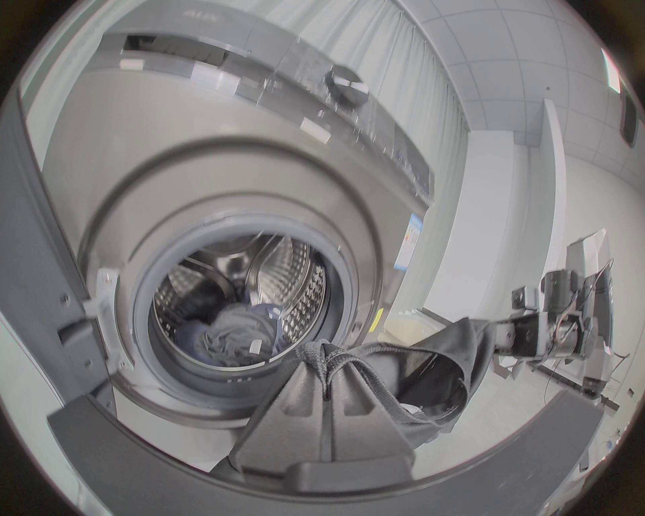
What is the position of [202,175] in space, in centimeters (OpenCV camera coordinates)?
(-10.8, -7.5, 13.2)

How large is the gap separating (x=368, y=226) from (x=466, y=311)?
2484 millimetres

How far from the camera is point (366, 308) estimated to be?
0.332 m

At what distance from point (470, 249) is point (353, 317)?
244.1 cm

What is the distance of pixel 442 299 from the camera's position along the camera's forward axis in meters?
2.039

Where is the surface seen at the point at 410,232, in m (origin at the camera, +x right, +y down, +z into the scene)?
(0.183, -0.052, 0.330)

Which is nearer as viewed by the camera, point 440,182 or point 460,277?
point 440,182

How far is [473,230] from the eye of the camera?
5.985ft

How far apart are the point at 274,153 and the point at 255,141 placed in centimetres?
2.3

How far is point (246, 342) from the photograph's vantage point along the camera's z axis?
32.4 cm

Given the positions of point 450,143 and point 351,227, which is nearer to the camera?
point 351,227

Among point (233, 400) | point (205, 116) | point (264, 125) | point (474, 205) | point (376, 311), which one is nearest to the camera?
point (205, 116)

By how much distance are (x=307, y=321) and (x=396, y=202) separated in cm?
31.1

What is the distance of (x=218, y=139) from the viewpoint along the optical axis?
12.3cm

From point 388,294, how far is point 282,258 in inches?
12.90

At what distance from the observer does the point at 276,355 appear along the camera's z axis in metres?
0.348

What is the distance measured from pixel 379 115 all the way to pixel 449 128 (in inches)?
87.76

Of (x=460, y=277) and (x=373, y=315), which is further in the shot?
(x=460, y=277)

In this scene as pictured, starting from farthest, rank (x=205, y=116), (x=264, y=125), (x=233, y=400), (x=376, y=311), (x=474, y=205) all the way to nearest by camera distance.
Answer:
(x=474, y=205)
(x=376, y=311)
(x=233, y=400)
(x=264, y=125)
(x=205, y=116)

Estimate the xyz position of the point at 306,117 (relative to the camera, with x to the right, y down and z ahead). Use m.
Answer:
(-0.015, -0.147, 0.151)

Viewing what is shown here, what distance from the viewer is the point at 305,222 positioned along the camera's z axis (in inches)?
7.95

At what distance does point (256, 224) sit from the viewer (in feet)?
0.553

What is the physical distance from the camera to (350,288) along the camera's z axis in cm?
28.2
